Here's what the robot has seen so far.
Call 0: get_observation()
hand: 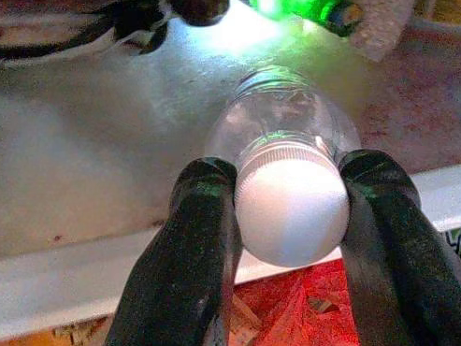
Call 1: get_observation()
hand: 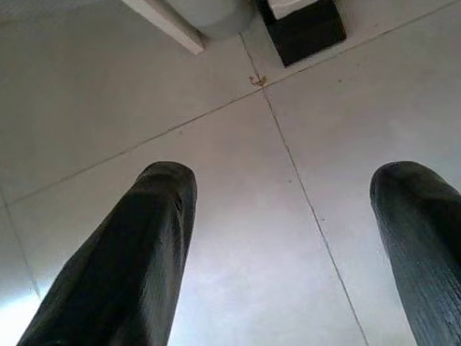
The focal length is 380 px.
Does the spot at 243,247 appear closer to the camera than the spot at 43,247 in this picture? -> Yes.
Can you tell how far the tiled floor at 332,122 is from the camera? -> 25.4 inches.
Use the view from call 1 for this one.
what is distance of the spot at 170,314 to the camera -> 3.3 inches.
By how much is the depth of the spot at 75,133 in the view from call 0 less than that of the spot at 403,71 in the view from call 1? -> 13.7 inches.
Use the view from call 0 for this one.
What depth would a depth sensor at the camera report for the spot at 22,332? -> 6.1 inches.
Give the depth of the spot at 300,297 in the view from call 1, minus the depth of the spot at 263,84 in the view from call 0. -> 21.0 inches.
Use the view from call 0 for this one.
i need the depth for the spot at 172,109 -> 11.0 inches.
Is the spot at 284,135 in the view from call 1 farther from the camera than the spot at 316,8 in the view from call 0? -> Yes.
